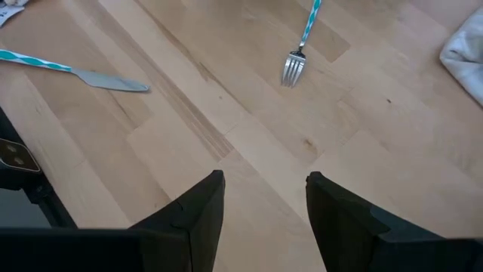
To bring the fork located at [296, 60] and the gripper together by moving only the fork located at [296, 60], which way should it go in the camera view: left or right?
left

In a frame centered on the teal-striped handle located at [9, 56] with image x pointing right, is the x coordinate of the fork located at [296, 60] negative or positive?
positive

